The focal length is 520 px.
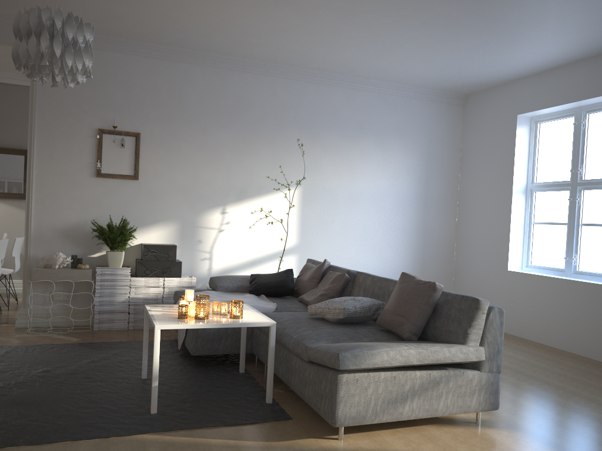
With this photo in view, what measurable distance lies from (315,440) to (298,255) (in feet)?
10.7

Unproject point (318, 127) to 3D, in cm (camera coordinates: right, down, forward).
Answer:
(20, -120, 587)

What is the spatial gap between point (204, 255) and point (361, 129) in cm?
232

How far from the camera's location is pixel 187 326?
298cm

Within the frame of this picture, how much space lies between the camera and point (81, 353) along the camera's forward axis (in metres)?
4.07

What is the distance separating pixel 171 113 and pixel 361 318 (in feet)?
9.99

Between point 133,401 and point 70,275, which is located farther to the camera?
point 70,275

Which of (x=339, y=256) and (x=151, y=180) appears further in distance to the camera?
(x=339, y=256)

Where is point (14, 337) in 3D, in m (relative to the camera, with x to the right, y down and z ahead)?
(-2.44, 0.89, 4.45)

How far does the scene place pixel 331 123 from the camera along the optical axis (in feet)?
19.5

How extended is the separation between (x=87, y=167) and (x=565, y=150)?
4822mm

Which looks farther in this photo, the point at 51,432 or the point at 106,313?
the point at 106,313

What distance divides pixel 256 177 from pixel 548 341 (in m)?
3.43

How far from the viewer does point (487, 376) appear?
2962mm

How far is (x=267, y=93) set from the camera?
5.64m

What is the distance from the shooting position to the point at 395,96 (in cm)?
621

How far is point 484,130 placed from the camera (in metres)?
6.19

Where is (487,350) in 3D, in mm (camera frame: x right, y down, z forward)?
(1059, 665, 2957)

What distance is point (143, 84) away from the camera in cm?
517

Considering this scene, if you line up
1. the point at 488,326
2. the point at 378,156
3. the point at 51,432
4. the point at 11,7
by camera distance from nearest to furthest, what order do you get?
the point at 51,432, the point at 488,326, the point at 11,7, the point at 378,156

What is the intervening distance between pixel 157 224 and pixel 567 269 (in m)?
4.17

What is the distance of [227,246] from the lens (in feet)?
18.2

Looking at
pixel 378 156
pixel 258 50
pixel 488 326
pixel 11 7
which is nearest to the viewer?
pixel 488 326
